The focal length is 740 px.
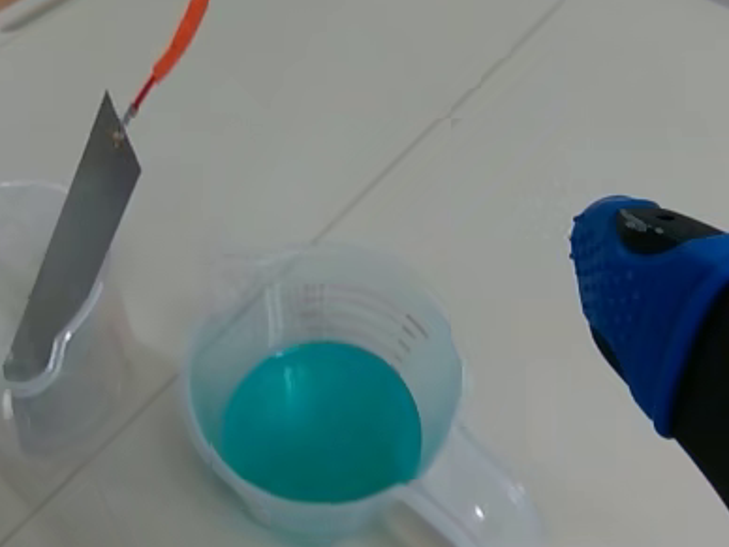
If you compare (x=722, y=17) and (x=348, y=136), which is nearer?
(x=348, y=136)

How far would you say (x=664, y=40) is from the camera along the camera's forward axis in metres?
0.487

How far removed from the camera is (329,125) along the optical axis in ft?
1.423

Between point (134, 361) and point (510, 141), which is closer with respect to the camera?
point (134, 361)

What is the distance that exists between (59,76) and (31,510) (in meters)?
0.263

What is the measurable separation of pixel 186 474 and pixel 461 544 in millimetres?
117

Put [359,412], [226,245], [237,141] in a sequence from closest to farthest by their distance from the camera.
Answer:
[359,412] → [226,245] → [237,141]

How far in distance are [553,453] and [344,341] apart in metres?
0.109

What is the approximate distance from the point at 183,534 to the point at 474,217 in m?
0.213

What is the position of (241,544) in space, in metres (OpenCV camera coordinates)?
(-0.050, 0.109, 0.305)

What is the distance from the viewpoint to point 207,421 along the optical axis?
280 millimetres

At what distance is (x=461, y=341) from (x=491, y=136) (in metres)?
0.138

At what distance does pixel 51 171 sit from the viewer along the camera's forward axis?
403 mm

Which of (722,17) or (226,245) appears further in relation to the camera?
(722,17)

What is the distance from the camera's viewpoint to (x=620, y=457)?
1.096 feet

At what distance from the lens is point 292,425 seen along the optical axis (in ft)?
0.986

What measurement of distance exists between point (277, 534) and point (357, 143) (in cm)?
21.9

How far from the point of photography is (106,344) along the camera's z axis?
315 mm

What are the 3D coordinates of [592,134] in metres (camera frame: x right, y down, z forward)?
(0.136, -0.084, 0.438)

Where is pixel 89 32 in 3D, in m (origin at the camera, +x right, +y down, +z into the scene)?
(-0.181, -0.158, 0.465)

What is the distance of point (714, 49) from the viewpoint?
483 millimetres

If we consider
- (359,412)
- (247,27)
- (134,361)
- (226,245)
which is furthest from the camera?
(247,27)

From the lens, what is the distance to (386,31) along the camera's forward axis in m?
0.481
